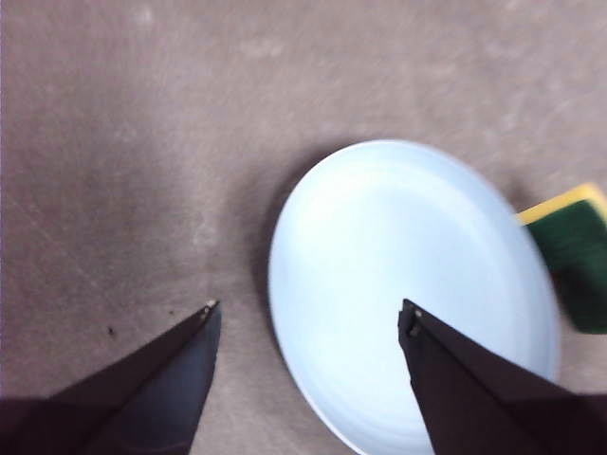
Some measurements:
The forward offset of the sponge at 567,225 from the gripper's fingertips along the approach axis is 20.7 cm.
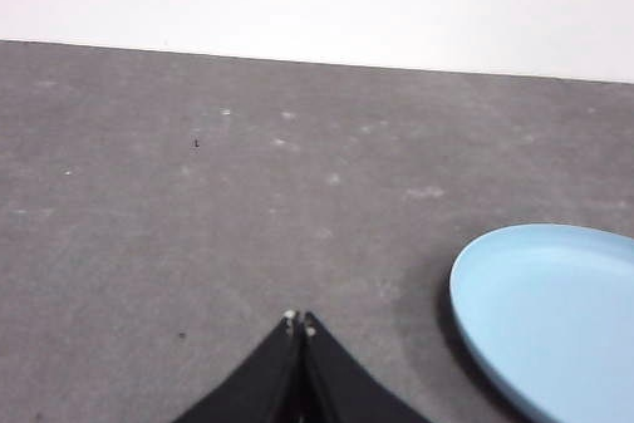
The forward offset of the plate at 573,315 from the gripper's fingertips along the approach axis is 19.6 cm.
